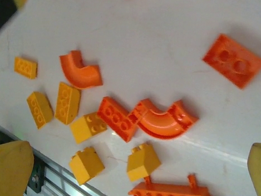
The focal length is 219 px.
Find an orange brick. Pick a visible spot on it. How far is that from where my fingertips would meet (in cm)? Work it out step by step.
Where the fingertips would meet: at (140, 152), depth ≈ 9.4 cm
Orange brick: at (233, 59), depth ≈ 20.2 cm
Forward = object depth − fingertip depth = 20.2 − 9.4 = 10.8 cm
Right of the fingertips ≈ 8.8 cm
Down from the fingertips ≈ -4.7 cm
Distance = √(forward² + right² + down²) = √(10.8² + 8.8² + (-4.7)²) = 14.7 cm
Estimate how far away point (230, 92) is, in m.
0.225
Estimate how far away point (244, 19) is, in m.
0.213
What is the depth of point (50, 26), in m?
0.385
